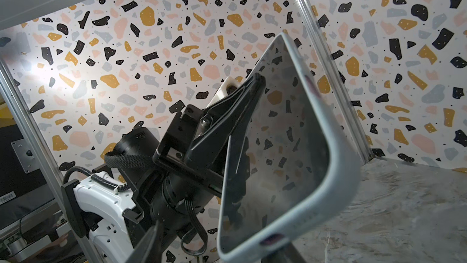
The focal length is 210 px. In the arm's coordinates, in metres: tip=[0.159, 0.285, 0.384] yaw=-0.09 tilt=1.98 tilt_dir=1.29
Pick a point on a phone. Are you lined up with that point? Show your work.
Phone: at (292, 165)
Spot straight below the gripper: (214, 241)
Gap right in the picture ~ 0.041 m
Gap up in the picture ~ -0.020 m (measured in the arm's xy plane; from this camera angle, the point appears above the landing spot)
Picture right, in the arm's axes = (cos(yaw), sin(yaw)) = (cos(-0.09), sin(-0.09)) = (0.996, -0.090)
Picture up, in the arm's axes = (-sin(yaw), cos(yaw)) = (0.090, 0.996)
Move = gap right * picture right + gap up * picture up = 0.041 * (0.996, -0.090) + (-0.020) * (0.090, 0.996) = (0.039, -0.024) m
Target = tip + move = (0.159, 0.285) + (0.039, -0.024) = (0.198, 0.261) m
Distance to move = sqrt(0.039**2 + (-0.024)**2) = 0.046 m
Lined up (within 0.02 m)? 0.046 >= 0.02, so no
